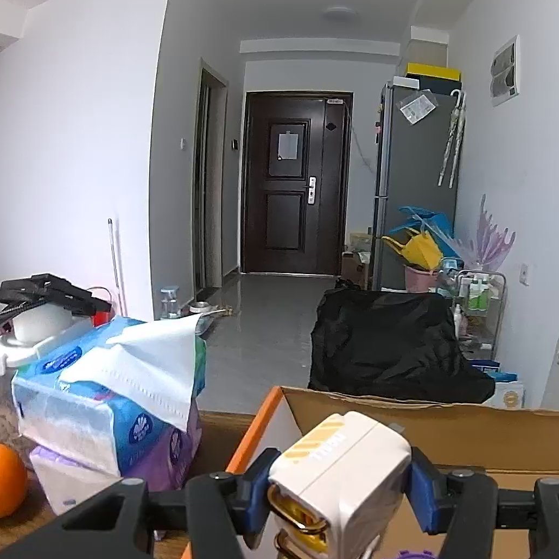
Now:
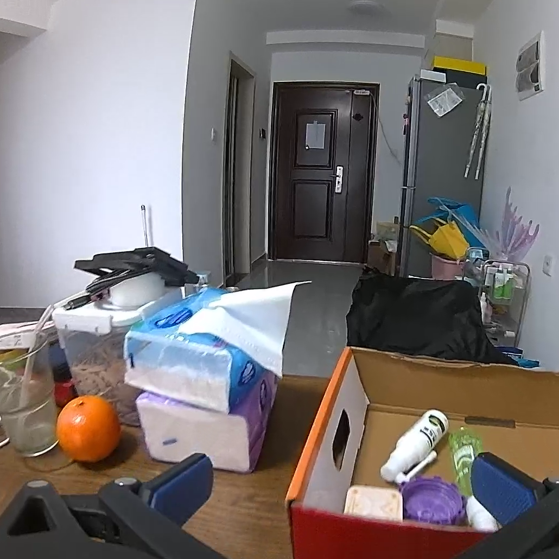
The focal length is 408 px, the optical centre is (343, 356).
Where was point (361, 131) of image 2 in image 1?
[334, 141]
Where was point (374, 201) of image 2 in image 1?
[348, 212]
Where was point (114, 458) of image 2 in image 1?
[21, 514]
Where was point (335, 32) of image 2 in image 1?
[308, 40]
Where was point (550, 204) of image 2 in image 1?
[526, 211]
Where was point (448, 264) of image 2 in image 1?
[421, 274]
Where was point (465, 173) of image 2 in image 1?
[439, 182]
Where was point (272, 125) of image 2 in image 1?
[245, 136]
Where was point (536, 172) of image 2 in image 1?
[511, 178]
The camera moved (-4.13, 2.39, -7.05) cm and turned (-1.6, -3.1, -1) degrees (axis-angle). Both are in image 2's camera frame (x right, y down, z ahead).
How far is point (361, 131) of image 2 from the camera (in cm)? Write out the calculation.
In image 1: (334, 141)
Lens distortion: too large to triangulate
Depth by eye ≈ 396.3 cm
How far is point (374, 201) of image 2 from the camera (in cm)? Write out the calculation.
In image 1: (348, 212)
Lens distortion: too large to triangulate
Depth by eye ≈ 428.6 cm
